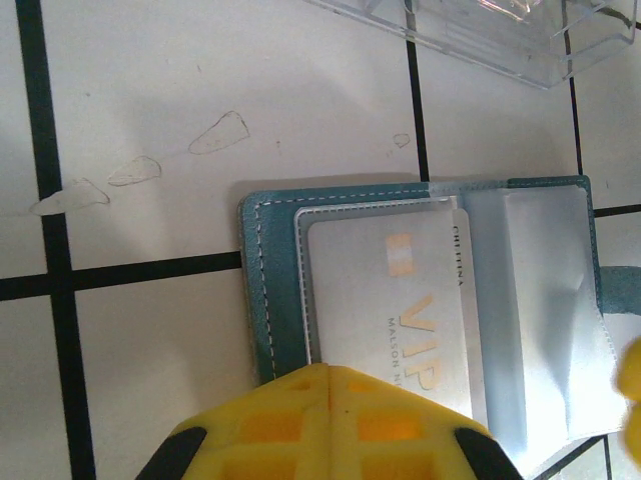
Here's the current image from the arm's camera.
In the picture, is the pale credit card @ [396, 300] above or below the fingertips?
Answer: Above.
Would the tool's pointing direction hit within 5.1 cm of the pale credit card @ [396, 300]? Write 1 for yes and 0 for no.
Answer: 1
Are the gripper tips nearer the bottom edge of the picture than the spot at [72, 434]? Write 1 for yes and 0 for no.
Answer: 0.
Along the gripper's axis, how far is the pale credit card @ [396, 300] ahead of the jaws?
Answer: About 0.020 m.
